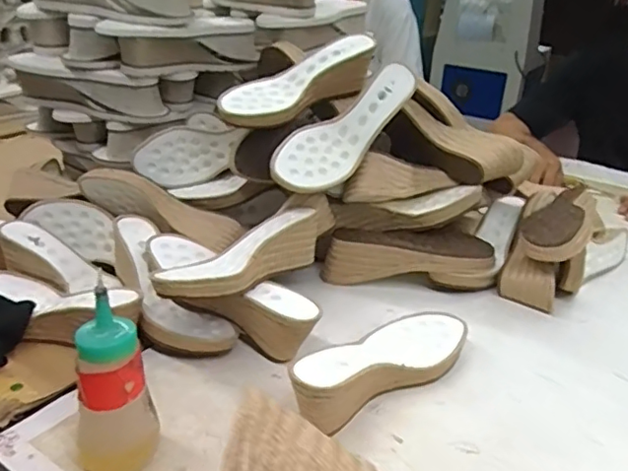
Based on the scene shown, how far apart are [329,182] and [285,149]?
0.069 m

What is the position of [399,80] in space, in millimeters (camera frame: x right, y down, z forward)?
(111, -201, 739)

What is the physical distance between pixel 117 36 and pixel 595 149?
1.134 metres

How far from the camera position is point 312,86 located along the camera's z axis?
739 mm

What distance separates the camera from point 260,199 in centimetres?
82.1

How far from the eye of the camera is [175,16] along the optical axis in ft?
2.605

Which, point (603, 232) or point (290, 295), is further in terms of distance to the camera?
point (603, 232)

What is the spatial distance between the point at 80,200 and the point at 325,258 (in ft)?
1.138

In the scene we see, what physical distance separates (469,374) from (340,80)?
15.93 inches

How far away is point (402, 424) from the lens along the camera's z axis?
0.536 meters

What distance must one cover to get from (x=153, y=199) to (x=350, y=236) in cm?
26.6

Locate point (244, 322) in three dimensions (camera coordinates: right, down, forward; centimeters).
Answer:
(-7.3, 9.3, 60.6)

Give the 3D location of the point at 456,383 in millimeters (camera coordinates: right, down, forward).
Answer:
(147, 152, 585)

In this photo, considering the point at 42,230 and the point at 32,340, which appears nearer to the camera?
the point at 32,340

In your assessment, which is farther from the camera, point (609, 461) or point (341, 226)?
point (341, 226)

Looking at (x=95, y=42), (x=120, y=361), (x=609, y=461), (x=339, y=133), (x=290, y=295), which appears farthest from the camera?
(x=95, y=42)

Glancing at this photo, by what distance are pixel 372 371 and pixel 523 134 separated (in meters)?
0.927

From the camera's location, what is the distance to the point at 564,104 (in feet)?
4.654

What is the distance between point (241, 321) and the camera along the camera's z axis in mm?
605

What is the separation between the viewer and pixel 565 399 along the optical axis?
57.4cm

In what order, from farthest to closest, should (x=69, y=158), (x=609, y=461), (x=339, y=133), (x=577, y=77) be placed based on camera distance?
(x=577, y=77), (x=69, y=158), (x=339, y=133), (x=609, y=461)

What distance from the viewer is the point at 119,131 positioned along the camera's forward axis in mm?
827

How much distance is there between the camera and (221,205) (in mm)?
783
